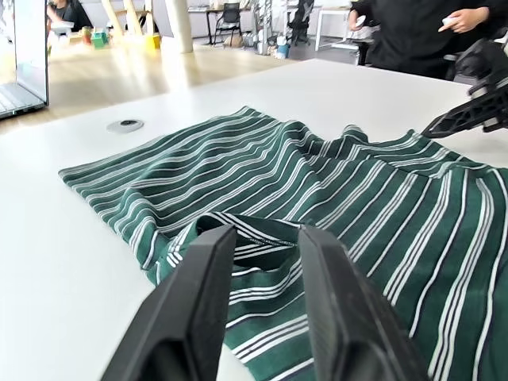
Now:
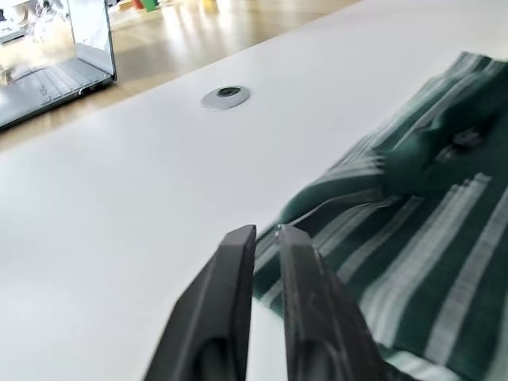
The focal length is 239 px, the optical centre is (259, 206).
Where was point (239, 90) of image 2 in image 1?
[136, 122]
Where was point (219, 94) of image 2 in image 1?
[121, 123]
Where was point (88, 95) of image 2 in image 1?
[20, 115]
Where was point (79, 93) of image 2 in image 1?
[13, 113]
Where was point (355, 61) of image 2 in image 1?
[220, 113]
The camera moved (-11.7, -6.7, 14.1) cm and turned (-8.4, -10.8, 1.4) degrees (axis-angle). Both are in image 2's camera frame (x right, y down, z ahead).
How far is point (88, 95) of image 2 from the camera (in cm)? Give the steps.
Match in image 1: (20, 115)
Lens distortion: small
Corrected for the turn = (20, 115) rotated by (8.4, 10.8, -1.4) degrees = (84, 95)
Disparity in x = 84 - 88 = -4 px, too small to triangulate
Depth ≈ 38.7 cm
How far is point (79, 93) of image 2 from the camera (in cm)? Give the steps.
Match in image 1: (13, 113)
Lens distortion: small
Corrected for the turn = (13, 113) rotated by (8.4, 10.8, -1.4) degrees = (78, 94)
Disparity in x = 78 - 79 = -1 px, too small to triangulate
Depth ≈ 38.7 cm
